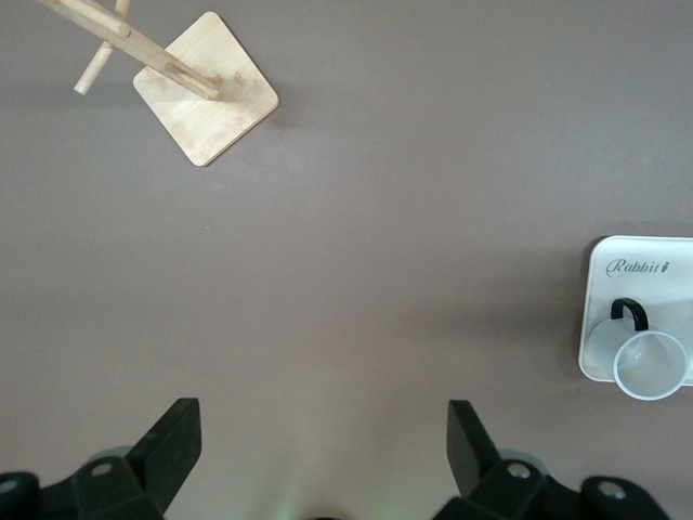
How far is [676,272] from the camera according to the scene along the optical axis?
606mm

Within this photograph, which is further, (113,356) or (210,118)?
(113,356)

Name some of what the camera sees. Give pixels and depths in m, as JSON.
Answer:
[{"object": "tray", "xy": [638, 272], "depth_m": 0.609}]

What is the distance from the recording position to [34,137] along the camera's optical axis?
0.643 m

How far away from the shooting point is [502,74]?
1.922 feet

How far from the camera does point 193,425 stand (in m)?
0.147

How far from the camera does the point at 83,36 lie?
0.617 m

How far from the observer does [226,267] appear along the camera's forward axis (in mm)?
652

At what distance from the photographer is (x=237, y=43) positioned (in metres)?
0.597

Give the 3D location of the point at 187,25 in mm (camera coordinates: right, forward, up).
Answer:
(-236, 605, 348)

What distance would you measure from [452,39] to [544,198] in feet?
0.855

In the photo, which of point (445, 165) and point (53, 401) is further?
point (53, 401)

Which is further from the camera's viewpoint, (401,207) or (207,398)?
(207,398)

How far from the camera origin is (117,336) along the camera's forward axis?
68.2 cm

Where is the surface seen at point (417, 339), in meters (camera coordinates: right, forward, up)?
(0.104, 0.648, -0.116)

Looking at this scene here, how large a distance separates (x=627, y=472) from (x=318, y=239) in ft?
1.994

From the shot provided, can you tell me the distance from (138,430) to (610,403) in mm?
766

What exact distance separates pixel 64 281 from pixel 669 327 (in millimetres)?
942
